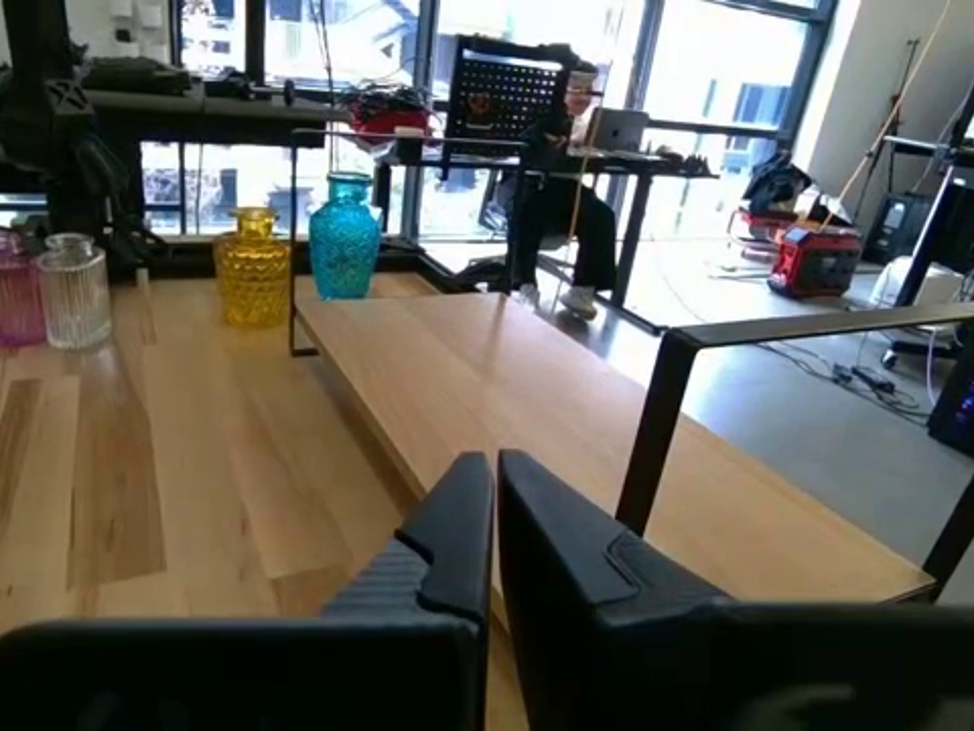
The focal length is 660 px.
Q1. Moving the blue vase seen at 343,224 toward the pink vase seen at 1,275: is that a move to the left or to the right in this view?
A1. left

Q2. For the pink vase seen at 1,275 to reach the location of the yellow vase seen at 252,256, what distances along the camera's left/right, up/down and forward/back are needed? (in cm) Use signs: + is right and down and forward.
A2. (+16.8, -2.8, +9.1)

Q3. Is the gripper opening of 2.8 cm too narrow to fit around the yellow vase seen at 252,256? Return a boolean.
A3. True

